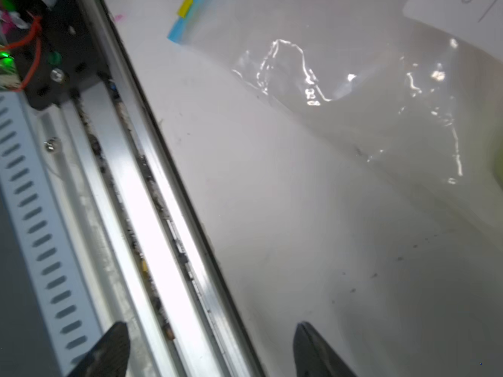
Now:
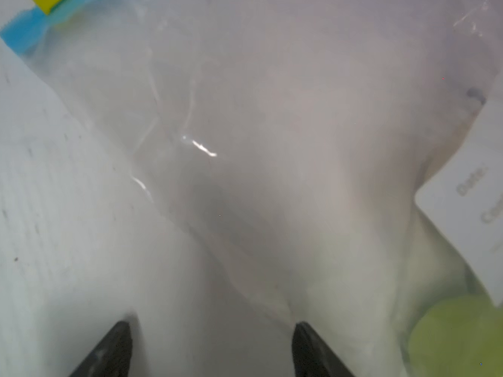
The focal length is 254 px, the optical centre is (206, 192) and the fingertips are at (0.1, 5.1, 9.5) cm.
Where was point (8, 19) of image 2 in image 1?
[170, 28]
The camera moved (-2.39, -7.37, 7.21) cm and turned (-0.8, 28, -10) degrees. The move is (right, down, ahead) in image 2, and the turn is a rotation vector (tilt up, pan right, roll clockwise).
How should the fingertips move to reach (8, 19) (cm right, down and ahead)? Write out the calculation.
Same point in image 1: (170, 28)
Lens distortion: small
Corrected for the turn = (170, 28) rotated by (0.8, -28, 10) degrees = (60, -25)
Disparity in x = 60 - 8 = 52 px
Pixels from centre = 60 - 206 = -146 px
Depth = (focal length * move right - pixels from centre * move ahead) / disparity = (254 * (-2.39) - (-146) * 7.21) / 52 = (-607.06 - (-1052.66)) / 52 = 445.6 / 52 = 8.6 cm
Right of the camera ~ -6.8 cm
Down from the camera ~ -5.6 cm
From the fingertips = (right, down, depth) - fingertips = (-6.8, -5.6, 8.6) - (0.1, 5.1, 9.5) = (-6.9, -10.7, -0.9) cm
Is that point where the fingertips would close? no
